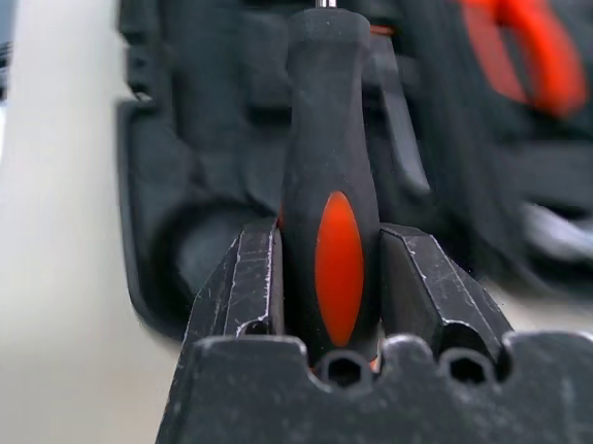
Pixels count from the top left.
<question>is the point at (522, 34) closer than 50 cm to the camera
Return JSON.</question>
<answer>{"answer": true}</answer>
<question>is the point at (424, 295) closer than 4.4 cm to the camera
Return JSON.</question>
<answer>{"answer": false}</answer>
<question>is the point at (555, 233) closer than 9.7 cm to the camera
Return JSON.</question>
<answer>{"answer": false}</answer>
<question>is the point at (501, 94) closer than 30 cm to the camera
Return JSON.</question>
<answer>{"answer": true}</answer>
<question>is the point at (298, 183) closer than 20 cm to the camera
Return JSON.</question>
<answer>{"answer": true}</answer>
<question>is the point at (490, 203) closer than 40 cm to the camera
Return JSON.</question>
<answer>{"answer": true}</answer>
